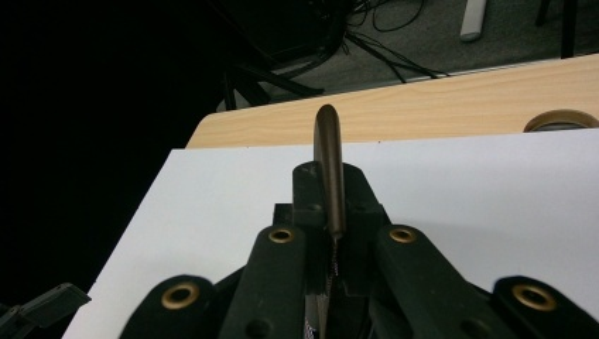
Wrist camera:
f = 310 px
Along the viewing direction, how far away is pixel x=158, y=218?

46.4 centimeters.

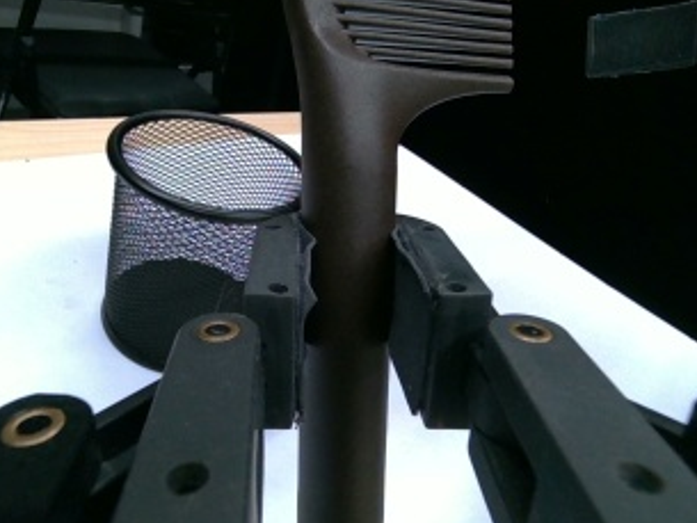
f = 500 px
Along the viewing direction, how far away is pixel x=444, y=83?

9.2 centimeters.

